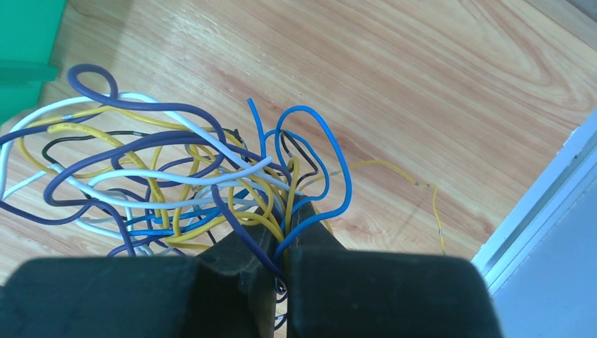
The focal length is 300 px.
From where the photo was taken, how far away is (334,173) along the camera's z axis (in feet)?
0.76

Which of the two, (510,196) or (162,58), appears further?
(510,196)

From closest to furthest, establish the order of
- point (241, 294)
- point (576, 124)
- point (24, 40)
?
point (241, 294) → point (24, 40) → point (576, 124)

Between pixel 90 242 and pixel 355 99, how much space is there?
24.7cm

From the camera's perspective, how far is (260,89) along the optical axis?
21.8 cm

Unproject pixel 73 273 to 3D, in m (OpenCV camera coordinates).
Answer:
(-0.025, 0.012, 0.033)

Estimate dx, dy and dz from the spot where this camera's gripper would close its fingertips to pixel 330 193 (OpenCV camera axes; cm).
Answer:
(3.3, 0.3, 8.8)

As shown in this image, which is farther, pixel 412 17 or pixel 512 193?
pixel 512 193

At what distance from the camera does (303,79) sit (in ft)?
0.71

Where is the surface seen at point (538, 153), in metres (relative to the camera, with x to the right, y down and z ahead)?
(0.184, -0.010, 0.226)

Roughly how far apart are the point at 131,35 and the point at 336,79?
0.15m

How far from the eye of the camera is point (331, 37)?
208 mm

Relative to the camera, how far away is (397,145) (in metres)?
0.23

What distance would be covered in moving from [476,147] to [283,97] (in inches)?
5.89

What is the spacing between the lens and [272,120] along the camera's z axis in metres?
0.22

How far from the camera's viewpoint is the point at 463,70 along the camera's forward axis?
0.693ft

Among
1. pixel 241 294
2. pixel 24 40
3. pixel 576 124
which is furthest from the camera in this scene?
pixel 576 124

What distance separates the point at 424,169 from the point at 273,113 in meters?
0.12

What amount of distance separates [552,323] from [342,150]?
227 millimetres

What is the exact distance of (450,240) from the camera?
24.6cm

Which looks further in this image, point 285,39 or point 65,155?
point 65,155

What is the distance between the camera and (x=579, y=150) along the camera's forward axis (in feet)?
0.76

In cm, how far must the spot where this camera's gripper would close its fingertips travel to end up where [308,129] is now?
8.9

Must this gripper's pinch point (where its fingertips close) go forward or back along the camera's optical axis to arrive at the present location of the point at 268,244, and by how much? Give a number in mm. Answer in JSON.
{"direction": "back", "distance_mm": 62}

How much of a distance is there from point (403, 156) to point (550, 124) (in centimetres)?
10.9

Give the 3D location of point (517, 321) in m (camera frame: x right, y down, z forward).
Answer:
(0.198, 0.138, 0.267)

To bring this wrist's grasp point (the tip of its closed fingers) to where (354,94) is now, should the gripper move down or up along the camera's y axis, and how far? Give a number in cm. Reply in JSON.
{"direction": "up", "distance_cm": 7.0}
